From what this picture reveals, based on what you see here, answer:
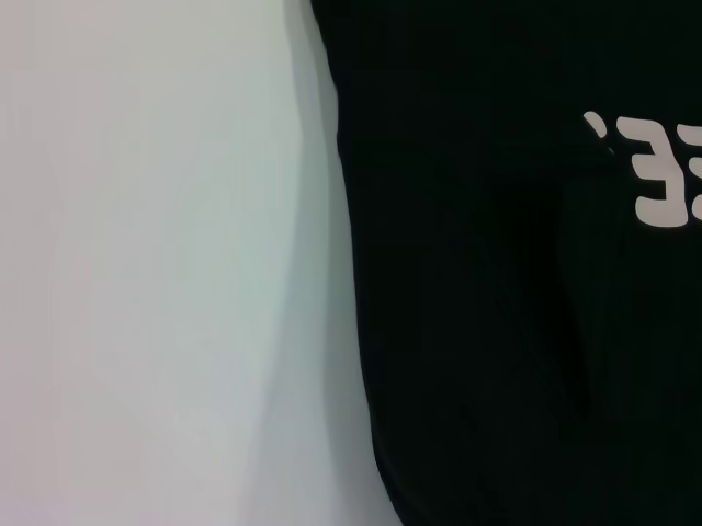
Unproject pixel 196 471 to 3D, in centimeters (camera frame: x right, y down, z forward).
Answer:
(-4.0, 5.6, 18.5)

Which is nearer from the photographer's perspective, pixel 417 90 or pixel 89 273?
pixel 89 273

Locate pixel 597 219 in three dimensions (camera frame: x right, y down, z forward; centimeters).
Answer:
(9.9, -1.9, 26.3)

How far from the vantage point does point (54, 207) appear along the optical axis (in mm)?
189

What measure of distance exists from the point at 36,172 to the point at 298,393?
0.099m

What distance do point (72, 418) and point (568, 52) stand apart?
0.835ft

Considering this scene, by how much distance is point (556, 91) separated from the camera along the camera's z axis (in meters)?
0.292

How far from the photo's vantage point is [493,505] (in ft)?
0.698

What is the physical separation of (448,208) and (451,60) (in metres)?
0.067

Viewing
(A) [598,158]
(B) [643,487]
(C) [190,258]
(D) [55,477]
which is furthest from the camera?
(A) [598,158]

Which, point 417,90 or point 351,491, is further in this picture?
point 417,90

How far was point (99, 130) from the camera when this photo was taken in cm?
20.2

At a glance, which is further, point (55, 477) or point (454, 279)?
point (454, 279)

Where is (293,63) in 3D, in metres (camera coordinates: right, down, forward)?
(-0.018, -0.073, 0.240)

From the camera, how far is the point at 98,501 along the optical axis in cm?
17.2

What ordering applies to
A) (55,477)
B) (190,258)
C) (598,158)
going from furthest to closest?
(598,158) → (190,258) → (55,477)

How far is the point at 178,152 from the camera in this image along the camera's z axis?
21.1 cm

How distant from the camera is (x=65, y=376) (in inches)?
7.00

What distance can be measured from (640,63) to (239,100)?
0.681 ft

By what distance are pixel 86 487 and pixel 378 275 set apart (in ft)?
0.350

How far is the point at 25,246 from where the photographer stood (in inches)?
7.21

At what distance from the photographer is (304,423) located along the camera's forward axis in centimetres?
20.2

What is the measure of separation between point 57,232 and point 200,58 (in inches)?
3.04
